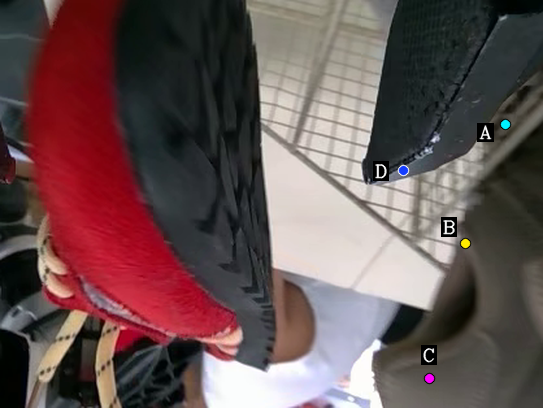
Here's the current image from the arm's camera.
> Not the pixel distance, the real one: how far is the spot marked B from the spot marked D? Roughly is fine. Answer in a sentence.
The segment joining the spot marked B and the spot marked D has a length of 12 cm.
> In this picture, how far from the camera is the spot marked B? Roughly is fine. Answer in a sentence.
The estimated depth of the spot marked B from the camera is 19 cm.
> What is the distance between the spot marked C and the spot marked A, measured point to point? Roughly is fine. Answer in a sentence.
The spot marked C and the spot marked A sit about 10 cm from each other.
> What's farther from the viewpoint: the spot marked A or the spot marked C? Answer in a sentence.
For the spot marked A versus the spot marked C, the deeper object is the spot marked A.
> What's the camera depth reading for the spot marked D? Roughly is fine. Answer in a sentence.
The camera's distance to the spot marked D comes out to 9 cm.
